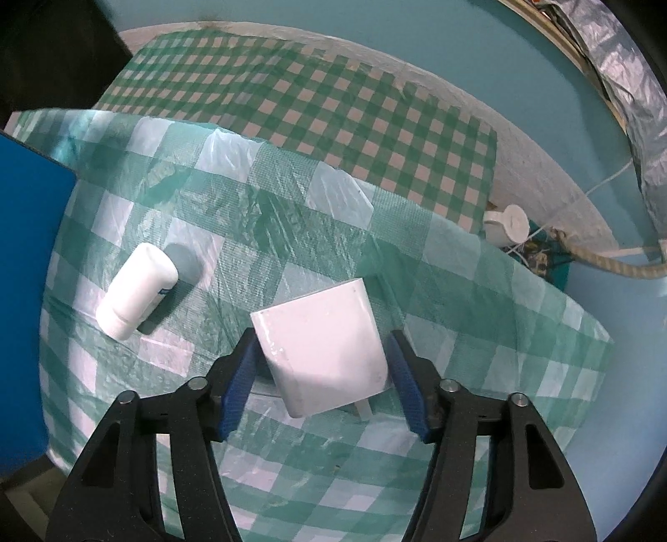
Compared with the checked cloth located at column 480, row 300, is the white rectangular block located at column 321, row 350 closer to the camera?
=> Yes.
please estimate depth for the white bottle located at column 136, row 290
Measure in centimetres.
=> Roughly 9.9 cm from the viewpoint.
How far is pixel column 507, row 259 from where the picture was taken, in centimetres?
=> Pixel column 507, row 259 sits about 13.1 cm away.
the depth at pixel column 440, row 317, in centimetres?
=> Somewhere near 12.8 cm.
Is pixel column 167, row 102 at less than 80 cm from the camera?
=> Yes.
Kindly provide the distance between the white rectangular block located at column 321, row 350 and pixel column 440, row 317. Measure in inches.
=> Somewhere around 2.8 in.
